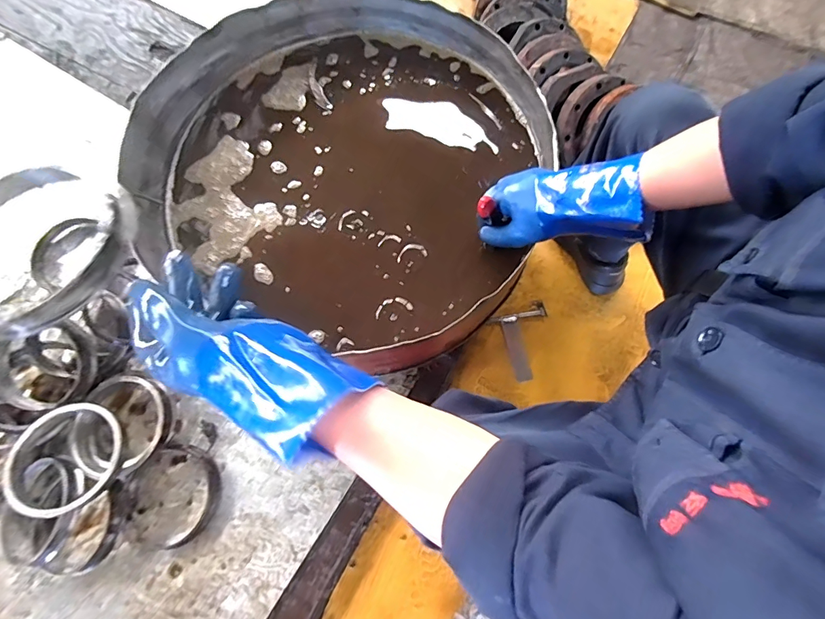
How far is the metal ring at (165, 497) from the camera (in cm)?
77.3
